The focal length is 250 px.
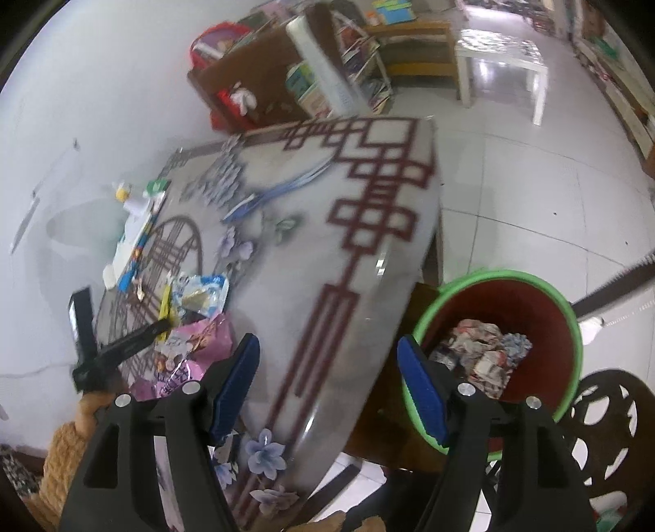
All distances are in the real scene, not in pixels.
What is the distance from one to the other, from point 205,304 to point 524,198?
4.191 ft

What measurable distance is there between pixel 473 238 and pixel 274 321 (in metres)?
0.955

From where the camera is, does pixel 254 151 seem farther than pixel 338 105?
Yes

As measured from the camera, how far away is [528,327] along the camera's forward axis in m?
0.299

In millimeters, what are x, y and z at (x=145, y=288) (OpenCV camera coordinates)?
(-412, 29, 458)

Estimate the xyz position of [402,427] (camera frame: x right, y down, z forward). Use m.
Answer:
(0.155, 0.318, 0.444)

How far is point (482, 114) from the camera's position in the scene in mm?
1103

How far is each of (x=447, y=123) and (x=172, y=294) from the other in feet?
5.152

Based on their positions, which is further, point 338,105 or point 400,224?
point 338,105

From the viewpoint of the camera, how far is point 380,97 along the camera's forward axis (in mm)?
1320

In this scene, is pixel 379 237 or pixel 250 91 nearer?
pixel 379 237

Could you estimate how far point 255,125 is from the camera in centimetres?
53.2

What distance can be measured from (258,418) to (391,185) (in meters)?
0.314

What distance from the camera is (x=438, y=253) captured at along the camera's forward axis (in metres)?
0.628

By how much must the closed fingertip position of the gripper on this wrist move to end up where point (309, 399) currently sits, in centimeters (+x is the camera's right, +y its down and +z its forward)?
(-2.0, 8.8, 10.4)

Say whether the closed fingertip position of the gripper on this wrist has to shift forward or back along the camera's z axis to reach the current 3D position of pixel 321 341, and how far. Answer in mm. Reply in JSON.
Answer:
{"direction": "forward", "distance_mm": 121}

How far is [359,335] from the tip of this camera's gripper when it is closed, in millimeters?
115

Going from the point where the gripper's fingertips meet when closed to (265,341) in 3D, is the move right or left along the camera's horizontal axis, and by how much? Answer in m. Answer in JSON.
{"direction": "left", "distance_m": 0.074}

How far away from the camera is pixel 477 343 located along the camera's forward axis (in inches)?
12.42

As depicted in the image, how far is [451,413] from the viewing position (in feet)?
0.218

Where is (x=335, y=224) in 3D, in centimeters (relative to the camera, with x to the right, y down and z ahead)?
(0.8, -6.1, 29.4)

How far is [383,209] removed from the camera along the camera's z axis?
0.274 meters

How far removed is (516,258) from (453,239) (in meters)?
0.295

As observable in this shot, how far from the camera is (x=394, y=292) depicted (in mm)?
252

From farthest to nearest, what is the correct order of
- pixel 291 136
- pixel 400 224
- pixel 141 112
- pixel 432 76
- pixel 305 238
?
pixel 432 76
pixel 141 112
pixel 291 136
pixel 305 238
pixel 400 224

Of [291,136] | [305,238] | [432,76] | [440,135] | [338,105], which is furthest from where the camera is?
[432,76]

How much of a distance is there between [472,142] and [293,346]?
4.625 feet
